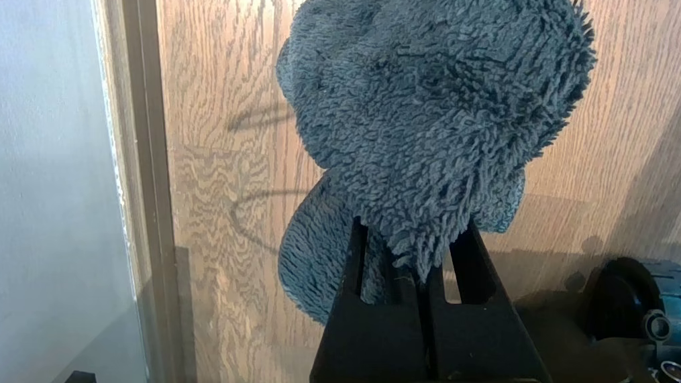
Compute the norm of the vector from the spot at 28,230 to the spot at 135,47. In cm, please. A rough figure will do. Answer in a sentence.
The direct distance between the spot at 28,230 and the spot at 135,47 works out to 19 centimeters.
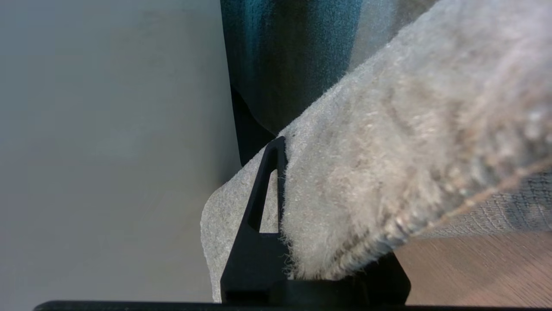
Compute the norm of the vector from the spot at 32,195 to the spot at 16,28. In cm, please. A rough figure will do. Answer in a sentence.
The direct distance between the spot at 32,195 and the spot at 16,28 works out to 9 centimeters.
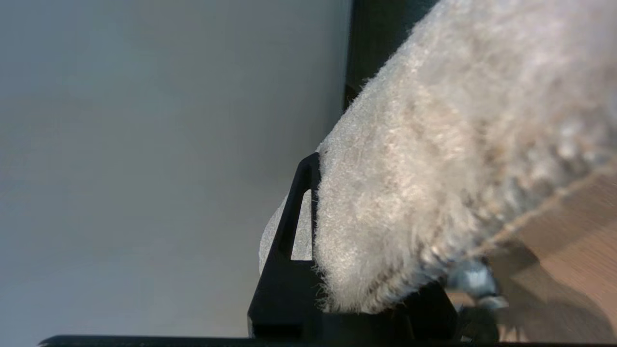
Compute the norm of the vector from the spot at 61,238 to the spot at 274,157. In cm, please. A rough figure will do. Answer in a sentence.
The direct distance between the spot at 61,238 and the spot at 274,157 works out to 16 centimeters.
